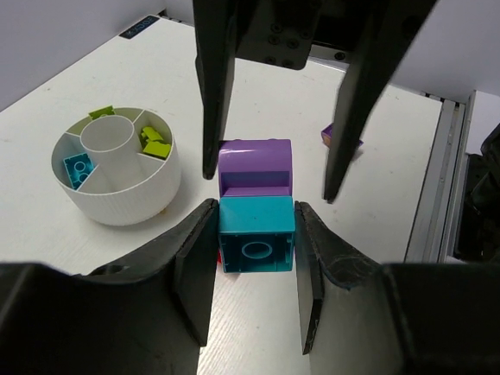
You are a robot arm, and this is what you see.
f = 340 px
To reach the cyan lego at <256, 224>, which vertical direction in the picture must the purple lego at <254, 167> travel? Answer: down
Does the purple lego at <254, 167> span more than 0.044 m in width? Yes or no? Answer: No
